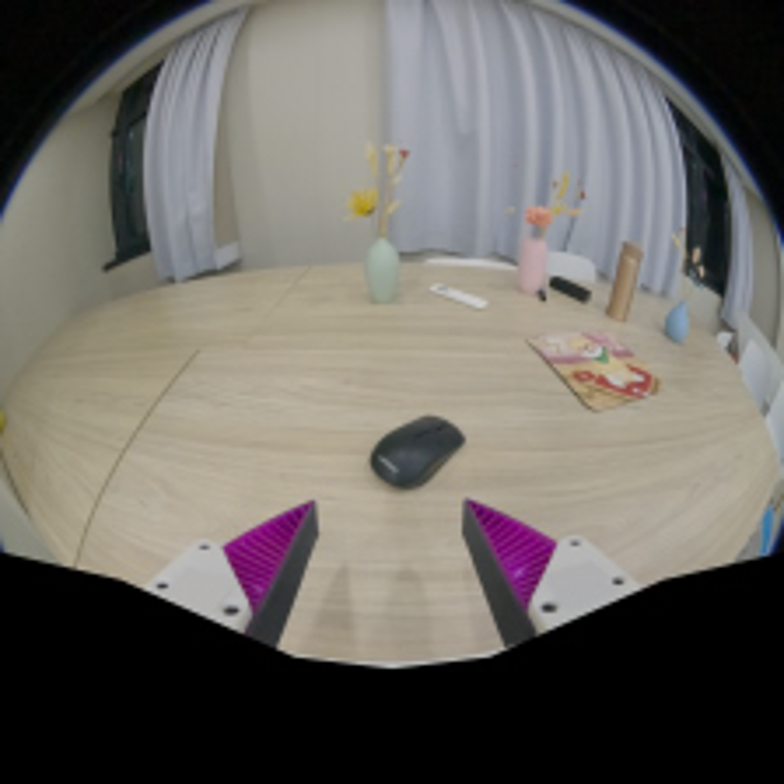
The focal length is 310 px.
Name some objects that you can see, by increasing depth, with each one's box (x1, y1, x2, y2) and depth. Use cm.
- black computer mouse: [371, 416, 466, 490]; 28.4 cm
- colorful mouse pad: [528, 332, 662, 410]; 43.7 cm
- yellow flower: [346, 189, 378, 220]; 49.0 cm
- brown cylindrical bottle: [606, 242, 644, 322]; 53.3 cm
- orange flower: [525, 206, 553, 228]; 53.8 cm
- light green vase: [364, 238, 399, 304]; 55.3 cm
- pink vase: [518, 238, 546, 294]; 62.1 cm
- black remote control: [550, 276, 592, 301]; 72.4 cm
- white chair: [546, 252, 595, 284]; 112.5 cm

